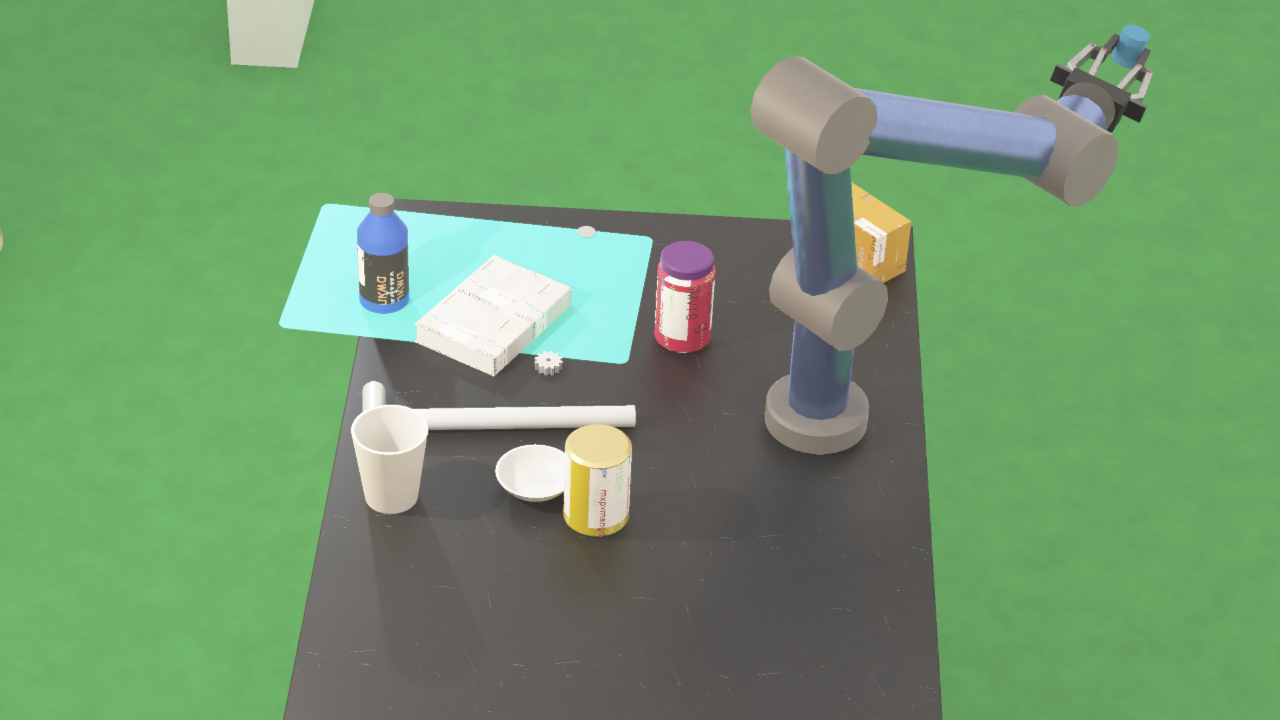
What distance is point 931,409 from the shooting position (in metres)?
4.44

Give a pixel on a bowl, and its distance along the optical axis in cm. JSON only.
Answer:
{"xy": [532, 472], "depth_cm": 314.0}

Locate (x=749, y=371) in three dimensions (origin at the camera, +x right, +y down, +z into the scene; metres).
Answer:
(0.133, 0.014, 3.304)

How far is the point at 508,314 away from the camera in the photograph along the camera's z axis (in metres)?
3.33

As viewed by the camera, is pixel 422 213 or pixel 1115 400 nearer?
pixel 422 213

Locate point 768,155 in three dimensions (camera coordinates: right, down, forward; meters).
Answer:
(0.236, -0.375, 4.992)

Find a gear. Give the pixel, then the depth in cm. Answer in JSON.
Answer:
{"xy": [548, 363], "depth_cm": 328.5}

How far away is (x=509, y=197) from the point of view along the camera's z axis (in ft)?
15.95

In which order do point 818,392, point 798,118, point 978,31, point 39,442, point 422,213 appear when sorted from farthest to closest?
point 978,31, point 39,442, point 422,213, point 818,392, point 798,118

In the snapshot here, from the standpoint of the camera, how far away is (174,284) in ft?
15.19

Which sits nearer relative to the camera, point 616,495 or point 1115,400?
point 616,495

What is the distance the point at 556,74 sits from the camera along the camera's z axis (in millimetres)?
5177

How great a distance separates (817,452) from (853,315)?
194 millimetres

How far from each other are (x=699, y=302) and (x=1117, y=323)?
155.2 centimetres

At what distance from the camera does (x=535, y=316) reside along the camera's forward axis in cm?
332.7

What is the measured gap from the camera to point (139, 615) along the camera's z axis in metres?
4.01

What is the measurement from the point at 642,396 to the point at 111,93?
213.3cm

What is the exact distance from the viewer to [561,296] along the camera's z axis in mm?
3362

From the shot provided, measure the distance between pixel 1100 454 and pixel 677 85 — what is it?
1235 millimetres
